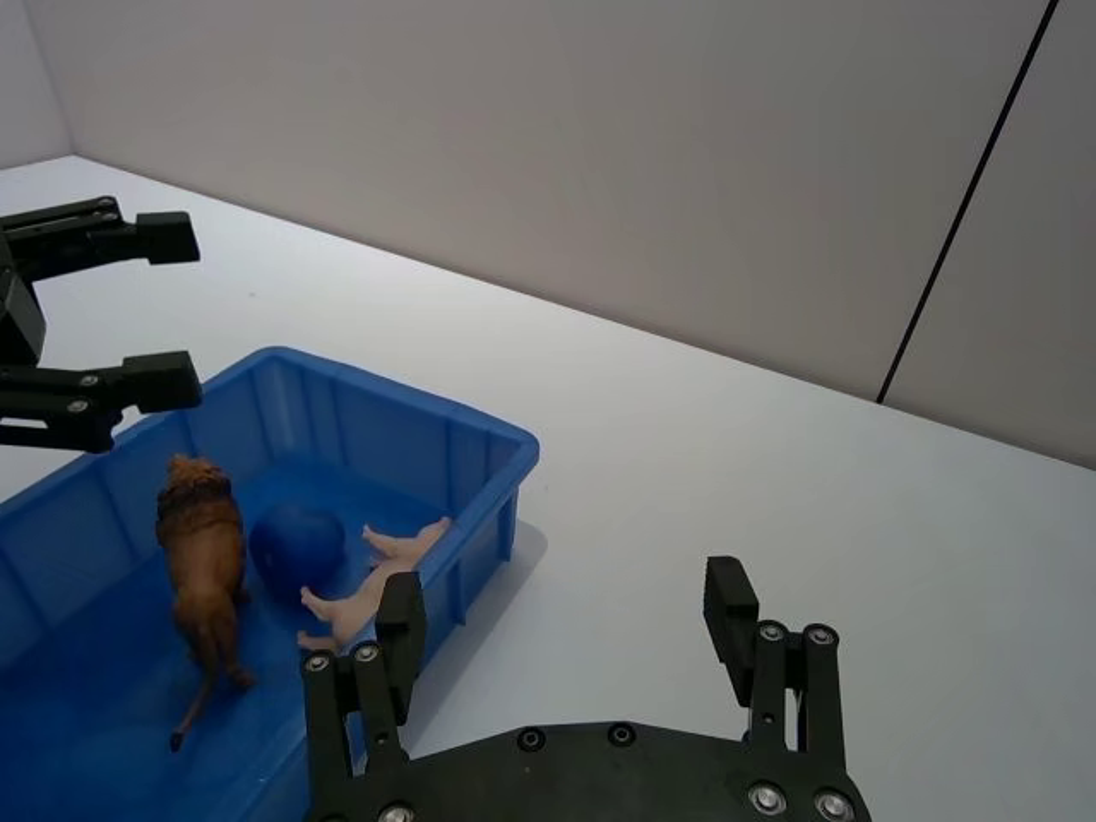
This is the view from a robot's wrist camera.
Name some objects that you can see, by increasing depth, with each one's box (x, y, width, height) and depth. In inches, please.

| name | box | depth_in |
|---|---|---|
| blue plastic bin | [0, 349, 538, 473] | 11.5 |
| brown lion figurine | [156, 456, 99, 296] | 11.5 |
| blue ball | [248, 503, 98, 98] | 12.6 |

